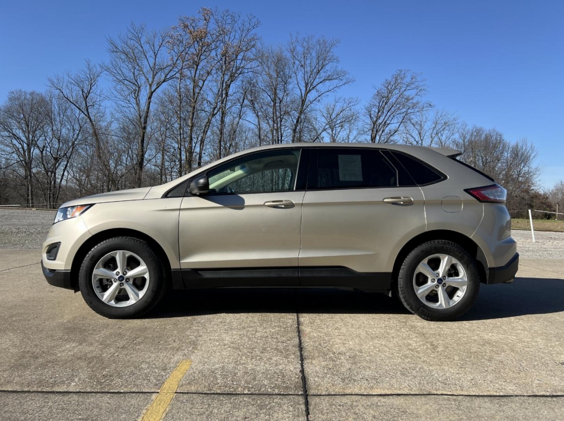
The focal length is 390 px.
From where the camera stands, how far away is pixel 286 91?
3925 cm

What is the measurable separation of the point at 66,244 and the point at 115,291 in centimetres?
67

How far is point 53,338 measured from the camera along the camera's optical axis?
11.2ft

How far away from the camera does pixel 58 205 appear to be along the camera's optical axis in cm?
4641

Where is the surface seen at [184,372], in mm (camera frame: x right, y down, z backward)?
(-694, 1156, -2770)

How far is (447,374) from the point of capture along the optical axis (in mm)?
2771

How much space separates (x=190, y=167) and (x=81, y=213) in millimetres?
30784

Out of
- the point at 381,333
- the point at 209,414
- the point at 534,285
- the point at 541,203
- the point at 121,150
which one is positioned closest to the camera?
the point at 209,414

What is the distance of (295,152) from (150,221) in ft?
5.31

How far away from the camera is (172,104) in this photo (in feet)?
114

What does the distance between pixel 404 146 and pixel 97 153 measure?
37551 mm

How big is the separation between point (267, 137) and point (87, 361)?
37937 mm

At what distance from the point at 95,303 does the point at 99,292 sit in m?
0.12

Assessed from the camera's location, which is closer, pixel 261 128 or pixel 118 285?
pixel 118 285

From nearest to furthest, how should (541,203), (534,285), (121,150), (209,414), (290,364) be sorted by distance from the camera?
(209,414) < (290,364) < (534,285) < (121,150) < (541,203)

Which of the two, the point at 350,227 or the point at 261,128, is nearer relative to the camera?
the point at 350,227

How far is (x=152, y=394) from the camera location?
97.3 inches

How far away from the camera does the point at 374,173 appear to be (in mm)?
3982

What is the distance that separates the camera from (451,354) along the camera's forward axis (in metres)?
3.13

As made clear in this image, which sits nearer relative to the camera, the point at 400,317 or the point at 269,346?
the point at 269,346

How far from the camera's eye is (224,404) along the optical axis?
2363 mm

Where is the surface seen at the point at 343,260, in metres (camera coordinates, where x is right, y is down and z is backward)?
(0.61, 0.49, -3.82)

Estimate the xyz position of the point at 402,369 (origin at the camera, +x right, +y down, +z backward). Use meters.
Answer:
(0.88, 1.17, -2.84)
